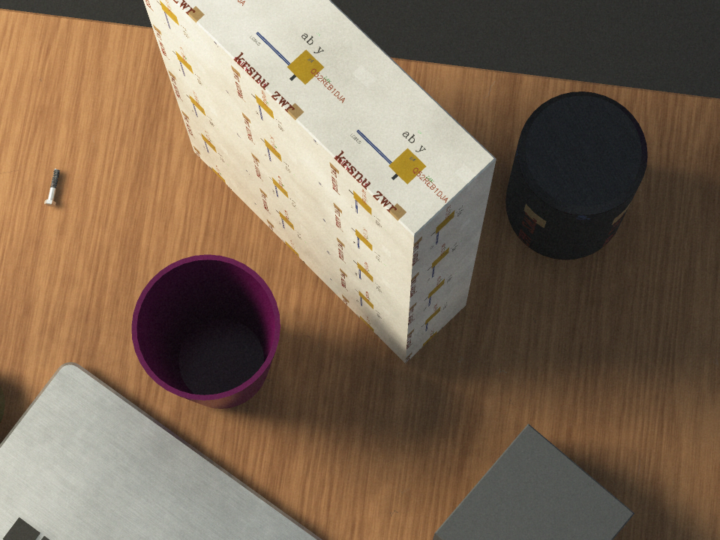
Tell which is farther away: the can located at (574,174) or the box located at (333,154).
the can
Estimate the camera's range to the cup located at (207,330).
108.5 cm
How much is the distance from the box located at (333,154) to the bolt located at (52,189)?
35.5 cm
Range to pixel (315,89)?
80.9 cm
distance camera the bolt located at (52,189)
110.7 cm
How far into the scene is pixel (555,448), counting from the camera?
101.6 cm
